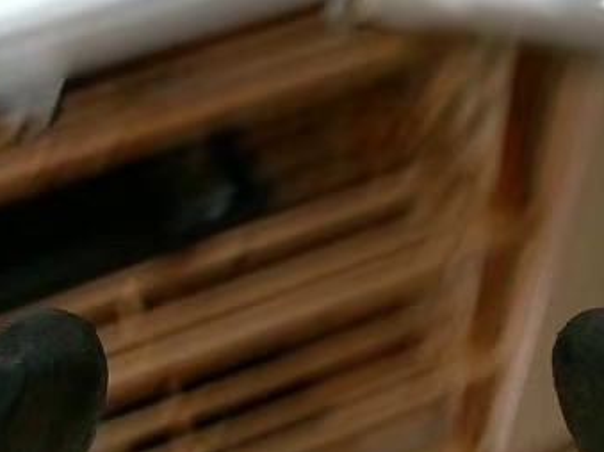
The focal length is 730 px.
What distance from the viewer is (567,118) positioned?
435mm

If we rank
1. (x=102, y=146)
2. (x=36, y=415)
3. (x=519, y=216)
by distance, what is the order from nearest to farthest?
(x=36, y=415), (x=102, y=146), (x=519, y=216)

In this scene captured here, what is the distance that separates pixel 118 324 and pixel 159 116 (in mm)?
185

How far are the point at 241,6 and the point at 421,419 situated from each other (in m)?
0.558

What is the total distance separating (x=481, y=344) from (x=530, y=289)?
12.9cm

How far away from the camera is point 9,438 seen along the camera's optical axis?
0.067 m

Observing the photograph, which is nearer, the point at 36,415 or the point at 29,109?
the point at 36,415

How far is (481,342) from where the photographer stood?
0.689 m

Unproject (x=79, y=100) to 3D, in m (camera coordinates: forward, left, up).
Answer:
(0.372, 0.114, 0.064)

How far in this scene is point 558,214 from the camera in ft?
1.641

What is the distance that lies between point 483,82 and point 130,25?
0.210 metres

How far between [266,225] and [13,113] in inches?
8.22

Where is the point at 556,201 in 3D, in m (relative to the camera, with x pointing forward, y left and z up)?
(0.491, -0.168, 0.015)

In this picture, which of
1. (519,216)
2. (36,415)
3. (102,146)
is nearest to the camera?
(36,415)

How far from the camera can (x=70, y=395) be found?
85mm

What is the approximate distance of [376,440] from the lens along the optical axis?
790 millimetres

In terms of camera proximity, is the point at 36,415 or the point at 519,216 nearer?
the point at 36,415

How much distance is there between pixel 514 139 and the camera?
474 mm

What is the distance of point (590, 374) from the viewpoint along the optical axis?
0.093 metres

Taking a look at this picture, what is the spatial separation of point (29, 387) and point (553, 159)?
436mm

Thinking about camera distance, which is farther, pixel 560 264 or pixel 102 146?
pixel 560 264

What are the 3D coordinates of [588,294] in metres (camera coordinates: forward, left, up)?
(0.596, -0.232, -0.056)

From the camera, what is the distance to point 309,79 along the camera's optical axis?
1.272 ft
